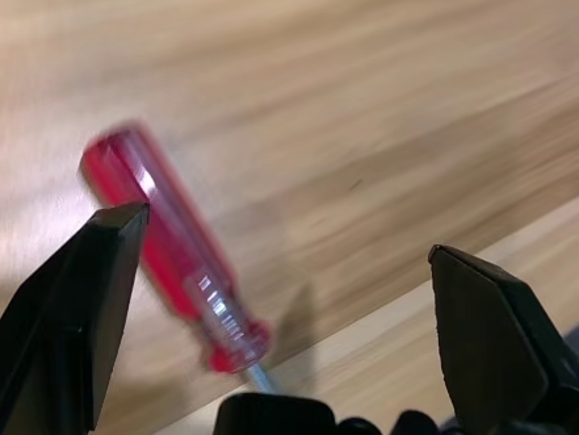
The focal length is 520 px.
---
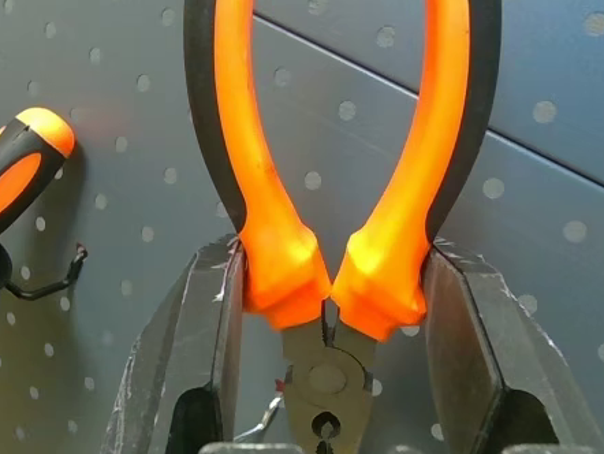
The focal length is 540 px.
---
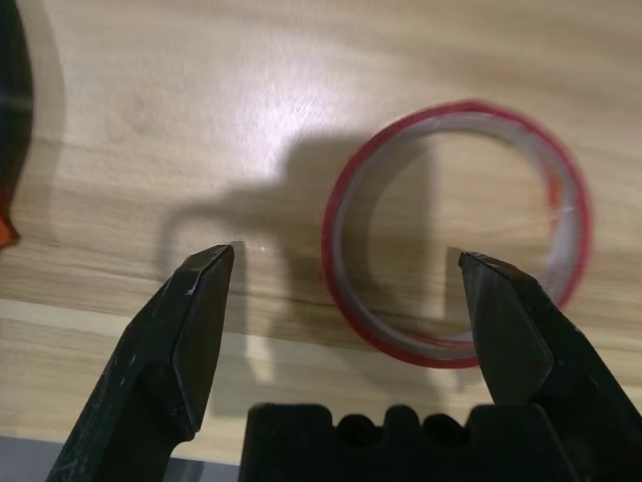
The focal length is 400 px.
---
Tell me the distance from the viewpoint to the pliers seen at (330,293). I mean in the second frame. 4.7 inches
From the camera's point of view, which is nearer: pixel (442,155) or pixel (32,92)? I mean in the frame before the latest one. pixel (442,155)
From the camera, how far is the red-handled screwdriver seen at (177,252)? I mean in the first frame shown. 6.4 inches
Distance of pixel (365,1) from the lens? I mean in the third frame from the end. 8.7 inches
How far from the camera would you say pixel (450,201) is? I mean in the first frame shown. 8.5 inches
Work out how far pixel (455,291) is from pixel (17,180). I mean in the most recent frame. 6.3 inches
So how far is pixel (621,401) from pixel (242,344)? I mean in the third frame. 4.4 inches
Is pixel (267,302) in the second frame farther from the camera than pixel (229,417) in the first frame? yep
